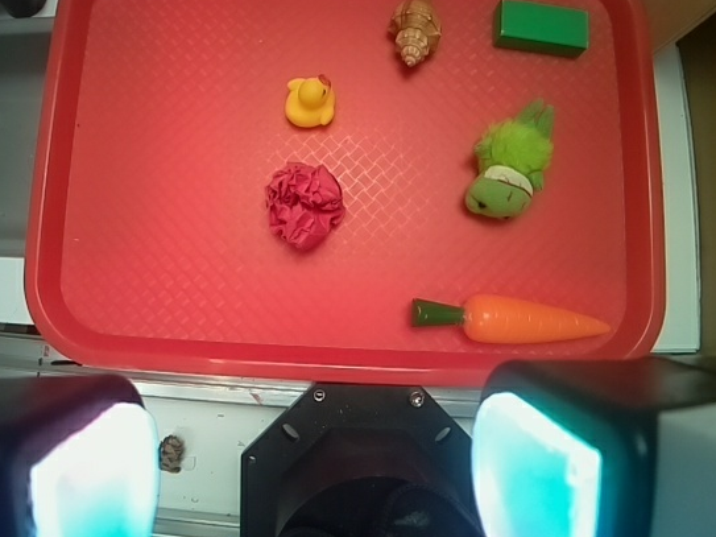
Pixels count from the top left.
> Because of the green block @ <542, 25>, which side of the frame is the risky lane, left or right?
right
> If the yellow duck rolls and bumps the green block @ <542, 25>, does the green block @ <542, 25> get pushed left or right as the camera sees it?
right
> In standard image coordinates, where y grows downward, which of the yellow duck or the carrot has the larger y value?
the carrot
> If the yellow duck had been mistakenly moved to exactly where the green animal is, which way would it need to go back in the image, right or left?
left
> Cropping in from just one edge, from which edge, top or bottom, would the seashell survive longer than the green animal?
bottom
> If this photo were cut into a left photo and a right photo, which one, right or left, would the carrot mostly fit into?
right
